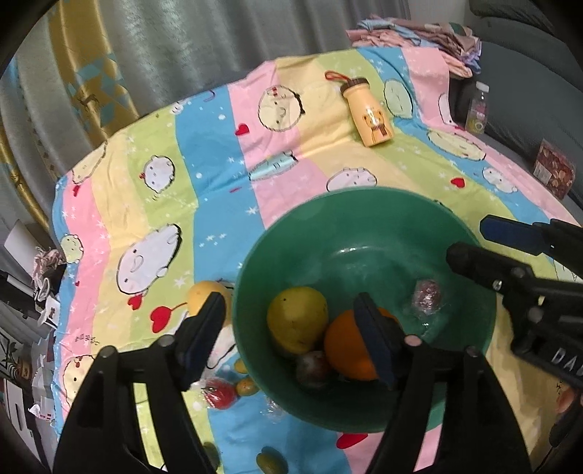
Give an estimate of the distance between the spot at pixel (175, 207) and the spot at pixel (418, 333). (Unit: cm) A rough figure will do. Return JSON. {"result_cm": 47}
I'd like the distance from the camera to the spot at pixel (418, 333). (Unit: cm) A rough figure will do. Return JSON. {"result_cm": 17}
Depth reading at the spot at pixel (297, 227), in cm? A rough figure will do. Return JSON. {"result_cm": 22}
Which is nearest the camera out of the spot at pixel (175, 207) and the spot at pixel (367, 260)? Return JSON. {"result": "spot at pixel (367, 260)"}
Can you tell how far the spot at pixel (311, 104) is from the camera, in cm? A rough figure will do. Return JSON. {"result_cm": 39}
